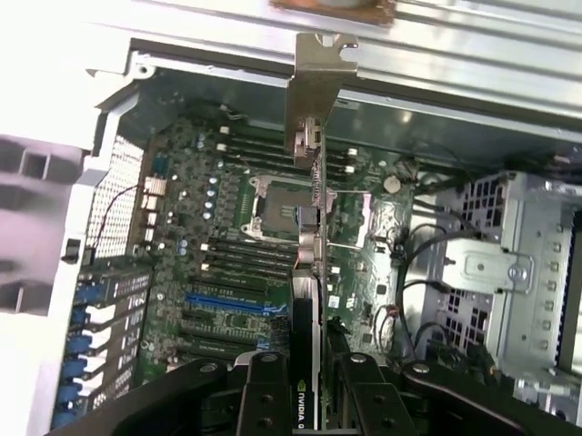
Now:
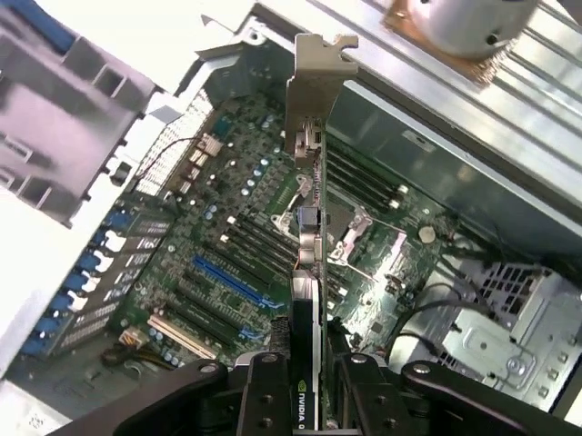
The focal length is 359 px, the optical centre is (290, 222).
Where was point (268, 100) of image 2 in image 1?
[192, 120]
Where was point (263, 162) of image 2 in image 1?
[212, 180]
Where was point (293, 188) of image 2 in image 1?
[250, 193]
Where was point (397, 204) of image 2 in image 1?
[353, 168]
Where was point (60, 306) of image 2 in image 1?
[70, 396]
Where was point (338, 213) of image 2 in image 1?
[303, 199]
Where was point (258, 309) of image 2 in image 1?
[265, 318]
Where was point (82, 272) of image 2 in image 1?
[77, 356]
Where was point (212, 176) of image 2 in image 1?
[170, 214]
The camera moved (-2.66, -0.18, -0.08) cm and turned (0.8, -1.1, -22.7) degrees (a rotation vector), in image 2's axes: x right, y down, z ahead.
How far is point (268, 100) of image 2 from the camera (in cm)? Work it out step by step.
Match in image 1: (192, 120)
Lens distortion: small
Corrected for the turn = (192, 120) rotated by (-0.8, 1.1, 22.7) degrees = (245, 97)
Shift in x = 245 - 268 = -23 px
Pixels from centre = 245 - 290 = -45 px
Depth = (focal length * move right - pixels from centre * move ahead) / shift = (359 * (-2.66) - (-45) * (-0.08)) / (-23) = (-954.94 - 3.6) / (-23) = -958.54 / (-23) = 41.7 cm
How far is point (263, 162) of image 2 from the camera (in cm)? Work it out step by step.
Match in image 1: (212, 180)
Lens distortion: small
Corrected for the turn = (212, 180) rotated by (-0.8, 1.1, 22.7) degrees = (240, 160)
Shift in x = 240 - 263 = -23 px
Pixels from centre = 240 - 290 = -50 px
Depth = (focal length * move right - pixels from centre * move ahead) / shift = (359 * (-2.66) - (-50) * (-0.08)) / (-23) = (-954.94 - 4) / (-23) = -958.94 / (-23) = 41.7 cm
